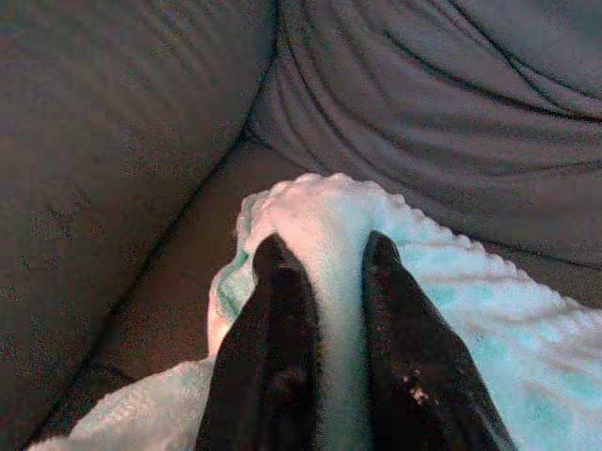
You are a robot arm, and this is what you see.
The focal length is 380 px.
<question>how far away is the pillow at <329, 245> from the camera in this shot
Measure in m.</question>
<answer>I'd estimate 0.082 m.</answer>
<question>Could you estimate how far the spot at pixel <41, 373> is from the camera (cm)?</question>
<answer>20.0 cm, roughly.</answer>
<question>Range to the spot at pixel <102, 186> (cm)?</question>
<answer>Maybe 22.5 cm.</answer>
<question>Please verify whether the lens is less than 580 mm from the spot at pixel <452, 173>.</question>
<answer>Yes</answer>
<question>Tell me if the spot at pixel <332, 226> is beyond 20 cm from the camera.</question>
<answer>No</answer>
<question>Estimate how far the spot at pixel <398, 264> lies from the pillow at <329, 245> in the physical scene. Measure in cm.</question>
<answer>The distance is about 1.5 cm.</answer>
